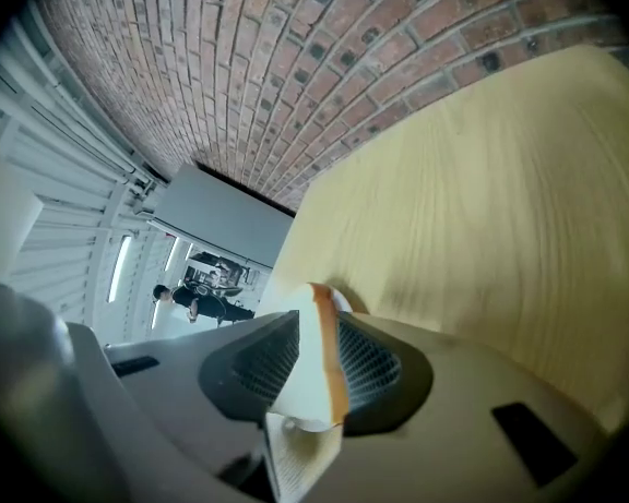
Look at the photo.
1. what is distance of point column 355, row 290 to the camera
6.6 inches.
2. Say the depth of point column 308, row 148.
23.8 inches.
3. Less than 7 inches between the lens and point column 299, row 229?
No.
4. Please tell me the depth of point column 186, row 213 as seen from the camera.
43.9 inches.
